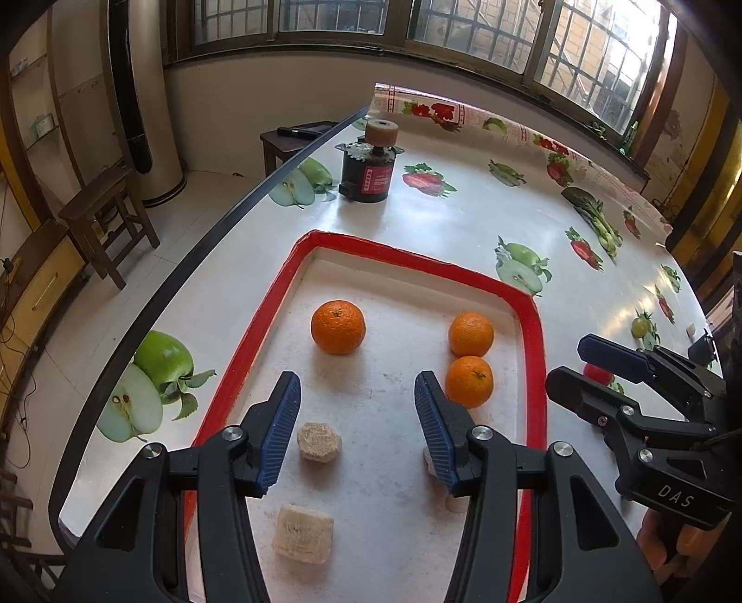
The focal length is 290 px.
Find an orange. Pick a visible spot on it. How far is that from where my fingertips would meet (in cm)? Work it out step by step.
Where the fingertips would meet: pixel (355, 378), depth: about 13.1 cm
Orange: pixel (338, 325), depth: about 17.8 cm
Forward = object depth - fingertip depth = 17.8 - 13.1 = 4.7 cm
Right of the fingertips: about -1.1 cm
Down from the fingertips: about -2.2 cm
Distance = sqrt(forward^2 + right^2 + down^2) = sqrt(4.7^2 + (-1.1)^2 + (-2.2)^2) = 5.3 cm
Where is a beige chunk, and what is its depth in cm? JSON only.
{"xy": [302, 536], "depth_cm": 10.5}
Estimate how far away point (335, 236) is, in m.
0.227
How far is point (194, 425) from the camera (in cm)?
15.5
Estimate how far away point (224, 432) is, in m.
0.075
